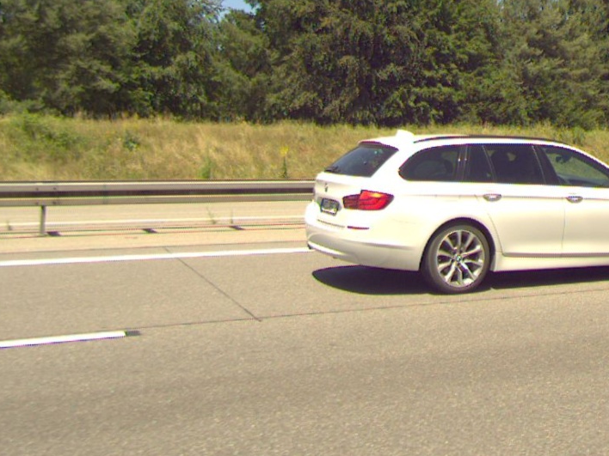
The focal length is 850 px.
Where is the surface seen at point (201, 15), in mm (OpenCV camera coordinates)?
(-7443, -15184, 63920)

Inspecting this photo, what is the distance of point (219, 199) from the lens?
727 centimetres

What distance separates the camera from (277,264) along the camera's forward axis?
7.47m

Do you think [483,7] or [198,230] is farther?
[483,7]

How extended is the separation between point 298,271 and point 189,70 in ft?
202

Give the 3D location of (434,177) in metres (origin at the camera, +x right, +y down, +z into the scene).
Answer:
(1.28, -0.47, 8.30)

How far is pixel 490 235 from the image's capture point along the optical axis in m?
8.11

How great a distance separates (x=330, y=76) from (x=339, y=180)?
45.8m

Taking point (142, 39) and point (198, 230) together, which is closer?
point (198, 230)

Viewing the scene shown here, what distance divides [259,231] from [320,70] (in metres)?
44.9

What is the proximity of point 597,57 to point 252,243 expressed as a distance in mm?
65156

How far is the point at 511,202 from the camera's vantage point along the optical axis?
8.20m

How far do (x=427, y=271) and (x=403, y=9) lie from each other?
45985 millimetres

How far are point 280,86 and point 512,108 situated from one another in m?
14.5

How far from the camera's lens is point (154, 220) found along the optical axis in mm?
7218

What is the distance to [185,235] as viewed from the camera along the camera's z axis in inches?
286

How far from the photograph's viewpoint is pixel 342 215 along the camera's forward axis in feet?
24.8

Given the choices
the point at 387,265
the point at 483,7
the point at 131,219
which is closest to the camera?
the point at 131,219

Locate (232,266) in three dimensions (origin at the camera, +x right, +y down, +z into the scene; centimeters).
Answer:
(-57, 30, 740)

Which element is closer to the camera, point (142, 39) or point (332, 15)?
point (332, 15)

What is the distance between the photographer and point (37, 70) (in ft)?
177

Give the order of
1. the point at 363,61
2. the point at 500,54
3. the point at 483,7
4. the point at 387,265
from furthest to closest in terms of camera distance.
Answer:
1. the point at 500,54
2. the point at 483,7
3. the point at 363,61
4. the point at 387,265

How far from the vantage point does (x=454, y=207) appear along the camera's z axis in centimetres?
793
